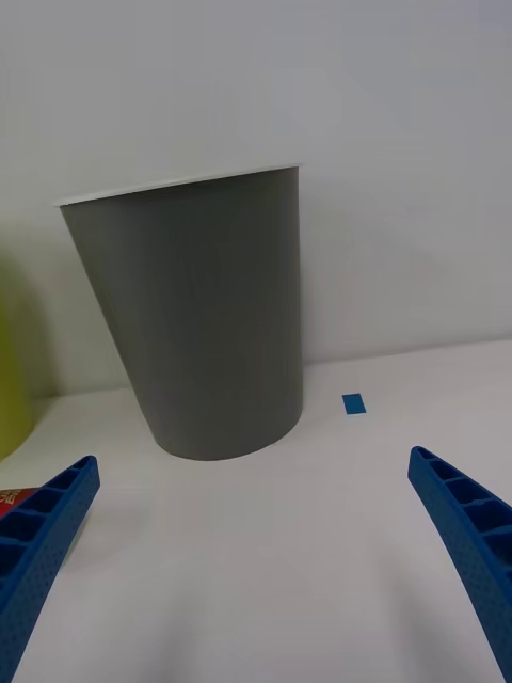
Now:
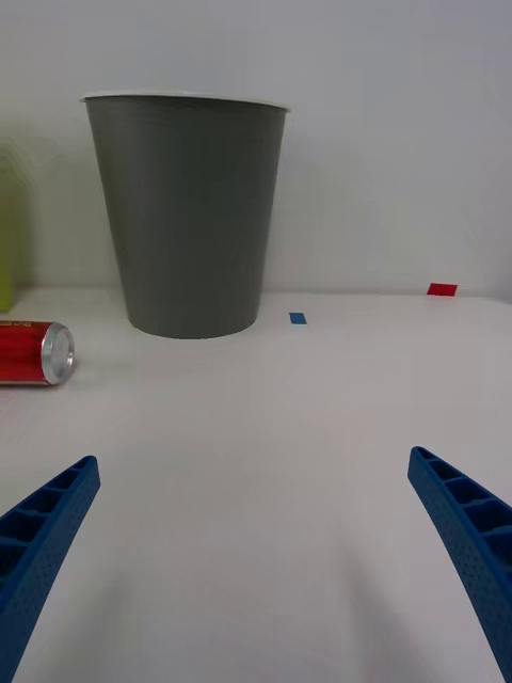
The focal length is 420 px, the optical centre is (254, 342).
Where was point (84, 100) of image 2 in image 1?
[60, 208]
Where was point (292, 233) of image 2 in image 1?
[332, 295]
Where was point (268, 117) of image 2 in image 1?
[274, 182]
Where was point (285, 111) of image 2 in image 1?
[295, 168]
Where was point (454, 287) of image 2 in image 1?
out of view
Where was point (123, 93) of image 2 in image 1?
[92, 195]
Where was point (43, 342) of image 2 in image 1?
hidden
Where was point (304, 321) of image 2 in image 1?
[361, 406]
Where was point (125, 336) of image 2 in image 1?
[147, 461]
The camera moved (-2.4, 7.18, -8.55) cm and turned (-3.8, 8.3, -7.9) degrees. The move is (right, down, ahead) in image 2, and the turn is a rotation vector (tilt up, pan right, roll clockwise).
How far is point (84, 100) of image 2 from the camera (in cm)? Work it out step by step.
Same point in image 1: (60, 208)
Lens distortion: small
With the camera's turn undone = (60, 208) rotated by (3.8, -8.3, 7.9) degrees = (-1, 131)
Shift in x = -1 - 84 = -85 px
Pixels from centre = -1 - 254 = -255 px
Depth = (focal length * move right - pixels from centre * move ahead) / shift = (420 * (-2.4) - (-255) * (-8.55)) / (-85) = (-1008 - 2180.25) / (-85) = -3188.25 / (-85) = 37.5 cm
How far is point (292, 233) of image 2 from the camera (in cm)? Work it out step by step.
Same point in image 1: (332, 295)
Lens distortion: small
With the camera's turn undone = (332, 295) rotated by (3.8, -8.3, 7.9) degrees = (278, 275)
Shift in y = 275 - 233 = 42 px
Pixels from centre = 275 - 342 = -67 px
Depth = (focal length * move down - pixels from centre * move ahead) / shift = (420 * 7.18 - (-67) * (-8.55)) / 42 = (3015.6 - 572.85) / 42 = 2442.75 / 42 = 58.2 cm
